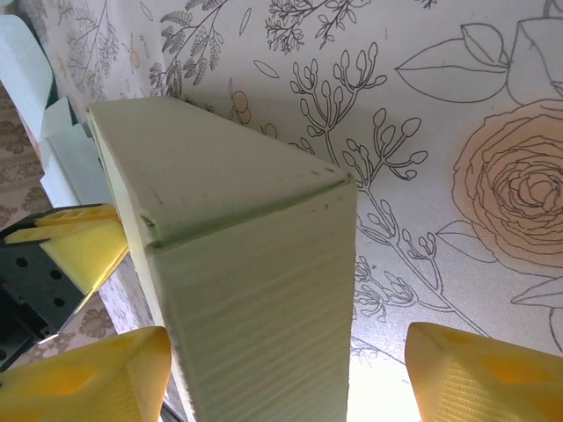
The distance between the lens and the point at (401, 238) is 107 millimeters.
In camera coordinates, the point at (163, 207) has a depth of 63 millimeters.
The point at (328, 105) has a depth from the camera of 109 millimeters.
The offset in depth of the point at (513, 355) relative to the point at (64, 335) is -630 millimeters.
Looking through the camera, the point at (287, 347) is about 87 millimeters away.
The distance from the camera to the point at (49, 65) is 342 millimeters.
